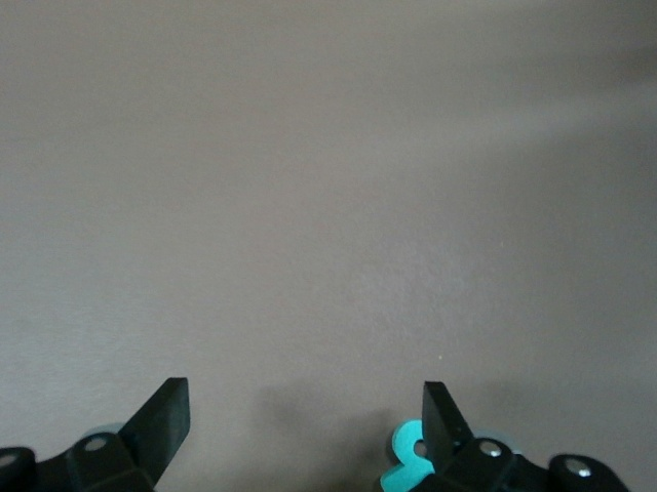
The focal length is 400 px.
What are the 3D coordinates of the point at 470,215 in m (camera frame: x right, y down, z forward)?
(0.075, -0.019, 0.215)

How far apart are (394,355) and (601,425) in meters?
0.100

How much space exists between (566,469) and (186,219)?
0.191 m

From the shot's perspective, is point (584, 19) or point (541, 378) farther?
point (584, 19)

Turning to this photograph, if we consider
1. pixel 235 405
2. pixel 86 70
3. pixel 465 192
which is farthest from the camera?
pixel 86 70

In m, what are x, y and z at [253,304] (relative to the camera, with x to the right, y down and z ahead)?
(-0.039, 0.027, 0.198)

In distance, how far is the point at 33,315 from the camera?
19.5 centimetres

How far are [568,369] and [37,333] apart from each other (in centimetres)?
25.8

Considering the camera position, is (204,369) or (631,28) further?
(631,28)

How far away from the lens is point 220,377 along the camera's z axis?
18.7 cm

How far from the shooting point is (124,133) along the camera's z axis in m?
0.228

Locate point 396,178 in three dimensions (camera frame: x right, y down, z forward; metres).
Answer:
(0.036, -0.040, 0.221)

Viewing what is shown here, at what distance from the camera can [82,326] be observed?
7.62 inches

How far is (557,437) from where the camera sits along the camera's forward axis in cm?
18.1

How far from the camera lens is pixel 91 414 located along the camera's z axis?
0.181 meters

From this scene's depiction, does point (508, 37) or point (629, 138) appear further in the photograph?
point (508, 37)

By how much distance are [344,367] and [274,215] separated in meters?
0.086

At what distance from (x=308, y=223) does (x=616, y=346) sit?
16.6cm

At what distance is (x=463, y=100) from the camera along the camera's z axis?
0.785 feet

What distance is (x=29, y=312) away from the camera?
0.195 m

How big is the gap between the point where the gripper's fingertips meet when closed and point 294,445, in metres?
0.030

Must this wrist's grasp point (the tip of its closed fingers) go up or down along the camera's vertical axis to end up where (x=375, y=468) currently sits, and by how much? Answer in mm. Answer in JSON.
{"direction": "down", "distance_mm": 35}

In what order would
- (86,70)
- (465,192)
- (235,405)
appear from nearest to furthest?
1. (235,405)
2. (465,192)
3. (86,70)

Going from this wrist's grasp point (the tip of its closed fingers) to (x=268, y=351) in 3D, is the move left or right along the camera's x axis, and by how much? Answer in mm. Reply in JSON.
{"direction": "left", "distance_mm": 20}

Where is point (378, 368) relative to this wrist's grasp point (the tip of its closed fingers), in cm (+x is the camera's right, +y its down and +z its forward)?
(3.3, -0.6, 2.5)

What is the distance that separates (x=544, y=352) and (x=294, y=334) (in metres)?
0.123

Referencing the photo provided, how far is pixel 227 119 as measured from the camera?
232 millimetres
